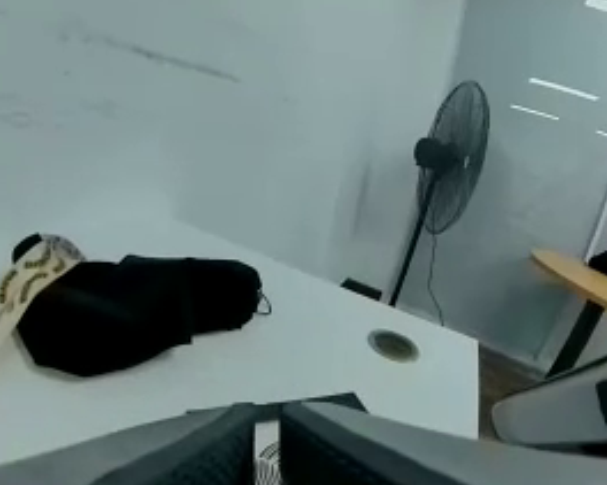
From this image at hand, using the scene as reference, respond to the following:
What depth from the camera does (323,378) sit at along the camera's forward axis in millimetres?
343

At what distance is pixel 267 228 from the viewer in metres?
1.09

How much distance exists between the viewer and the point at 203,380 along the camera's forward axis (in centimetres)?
29.5

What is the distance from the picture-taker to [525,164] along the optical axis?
1.86 m

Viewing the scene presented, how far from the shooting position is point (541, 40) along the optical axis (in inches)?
65.98

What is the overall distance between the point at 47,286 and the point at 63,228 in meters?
0.22

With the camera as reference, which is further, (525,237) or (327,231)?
(525,237)

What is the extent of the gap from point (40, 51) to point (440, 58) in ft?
7.00

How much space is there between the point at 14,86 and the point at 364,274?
2213 millimetres

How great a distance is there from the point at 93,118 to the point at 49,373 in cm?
37.9

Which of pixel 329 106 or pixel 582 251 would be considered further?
pixel 582 251

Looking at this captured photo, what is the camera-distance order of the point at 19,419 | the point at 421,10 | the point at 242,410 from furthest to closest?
the point at 421,10, the point at 19,419, the point at 242,410

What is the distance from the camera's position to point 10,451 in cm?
16.6

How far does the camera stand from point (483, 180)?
1971mm

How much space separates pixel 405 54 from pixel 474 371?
206.0cm

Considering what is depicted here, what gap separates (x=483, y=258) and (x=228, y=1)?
2.01 m

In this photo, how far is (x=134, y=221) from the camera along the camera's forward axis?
59.2 centimetres

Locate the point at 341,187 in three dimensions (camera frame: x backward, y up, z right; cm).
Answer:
(-164.8, 26.3, 18.2)

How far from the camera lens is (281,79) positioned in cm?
88.0

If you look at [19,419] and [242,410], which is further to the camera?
[19,419]

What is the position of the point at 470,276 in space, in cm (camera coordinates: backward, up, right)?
(-211.3, -21.8, 105.2)

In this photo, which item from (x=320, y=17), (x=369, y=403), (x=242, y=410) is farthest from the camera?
(x=320, y=17)

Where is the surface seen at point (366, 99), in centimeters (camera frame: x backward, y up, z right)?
(-156.9, 67.0, 30.5)
